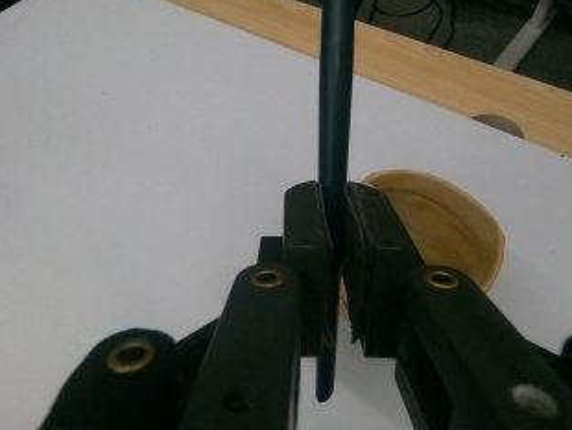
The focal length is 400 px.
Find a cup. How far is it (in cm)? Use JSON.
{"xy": [449, 220], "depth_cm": 21.3}
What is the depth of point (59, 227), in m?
0.299
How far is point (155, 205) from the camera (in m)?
0.303
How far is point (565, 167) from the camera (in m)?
0.292
